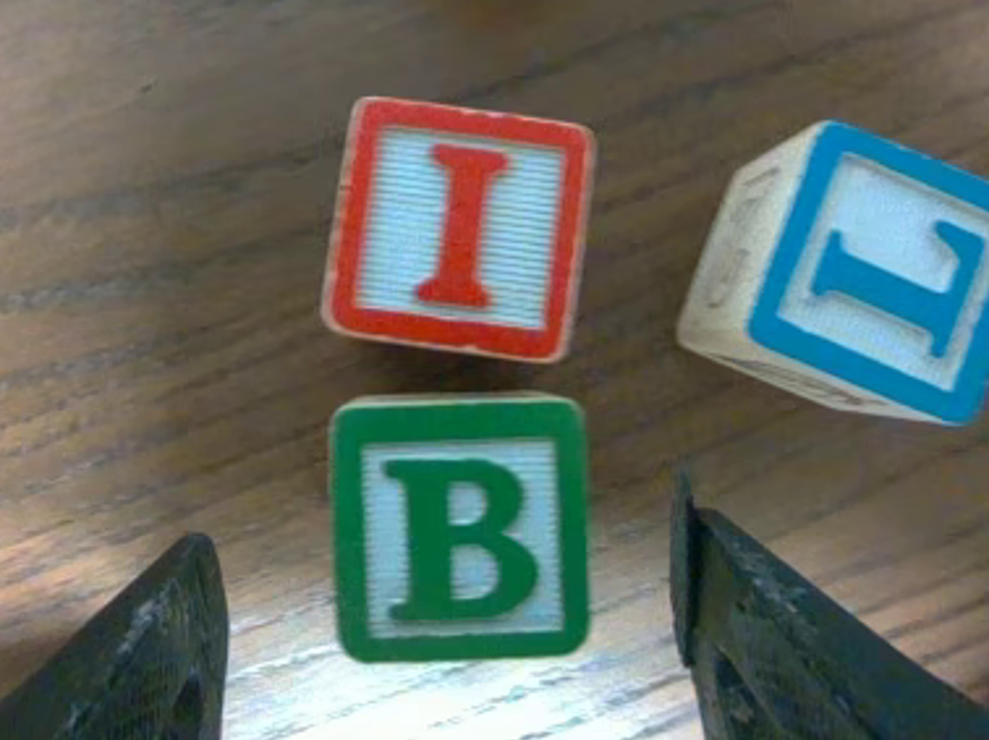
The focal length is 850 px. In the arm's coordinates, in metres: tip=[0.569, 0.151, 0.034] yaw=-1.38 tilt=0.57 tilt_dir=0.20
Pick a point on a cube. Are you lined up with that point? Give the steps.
Cube: pixel (453, 466)
Spot straight below the gripper: (430, 595)
Error right in the image ≈ 0.003 m
Error up in the image ≈ 0.015 m
Image right, in the arm's axes = (cos(yaw), sin(yaw)) = (cos(-1.38), sin(-1.38)) = (0.190, -0.982)
Image up, in the arm's axes = (-sin(yaw), cos(yaw)) = (0.982, 0.190)
Move = error right × image right + error up × image up = 0.003 × (0.190, -0.982) + 0.015 × (0.982, 0.190) = (0.015, 0.000) m
New position = tip + move = (0.569, 0.151) + (0.015, 0.000) = (0.584, 0.151) m
Distance to move = √(0.015² + 0.000²) = 0.015 m
Lined up (within 0.02 m)? 0.015 < 0.02, so yes
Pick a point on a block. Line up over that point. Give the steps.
Block: pixel (467, 181)
Spot straight below the gripper: (430, 595)
Error right in the image ≈ 0.004 m
Error up in the image ≈ 0.049 m
Image right, in the arm's axes = (cos(yaw), sin(yaw)) = (cos(-1.38), sin(-1.38)) = (0.190, -0.982)
Image up, in the arm's axes = (-sin(yaw), cos(yaw)) = (0.982, 0.190)
Move = error right × image right + error up × image up = 0.004 × (0.190, -0.982) + 0.049 × (0.982, 0.190) = (0.049, 0.005) m
New position = tip + move = (0.569, 0.151) + (0.049, 0.005) = (0.618, 0.156) m
Distance to move = √(0.049² + 0.005²) = 0.049 m
Lined up to begin with (within 0.02 m)? 0.049 ≥ 0.02, so no
